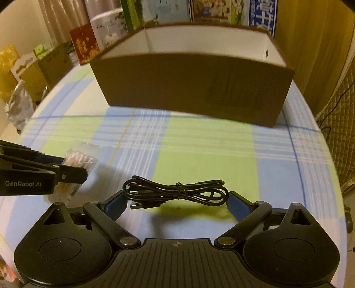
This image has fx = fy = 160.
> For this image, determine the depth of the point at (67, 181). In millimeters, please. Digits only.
137
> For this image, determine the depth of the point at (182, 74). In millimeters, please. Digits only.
228
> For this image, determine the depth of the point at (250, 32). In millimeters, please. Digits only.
307
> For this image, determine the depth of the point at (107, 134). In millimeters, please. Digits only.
294
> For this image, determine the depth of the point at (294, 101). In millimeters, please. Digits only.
294
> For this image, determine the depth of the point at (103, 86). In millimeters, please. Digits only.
291
